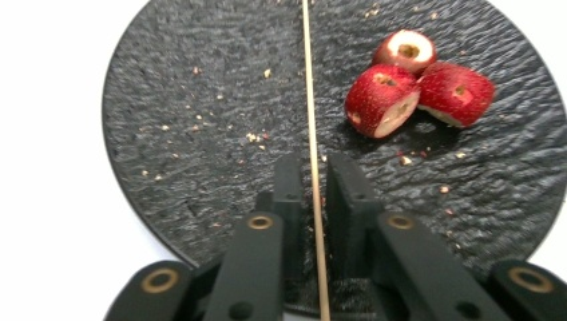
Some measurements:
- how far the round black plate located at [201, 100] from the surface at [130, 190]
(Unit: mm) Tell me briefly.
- 52 millimetres or so.
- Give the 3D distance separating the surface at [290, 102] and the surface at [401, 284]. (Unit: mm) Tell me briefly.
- About 103 millimetres, straight-line.
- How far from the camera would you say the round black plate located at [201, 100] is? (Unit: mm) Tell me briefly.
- About 135 millimetres from the camera.
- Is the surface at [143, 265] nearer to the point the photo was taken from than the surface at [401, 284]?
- nope
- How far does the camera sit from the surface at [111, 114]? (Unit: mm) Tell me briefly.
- Roughly 117 millimetres.
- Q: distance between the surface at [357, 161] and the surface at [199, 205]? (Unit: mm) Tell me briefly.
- Straight line: 70 millimetres.
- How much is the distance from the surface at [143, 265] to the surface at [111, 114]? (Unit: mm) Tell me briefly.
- Just about 62 millimetres.
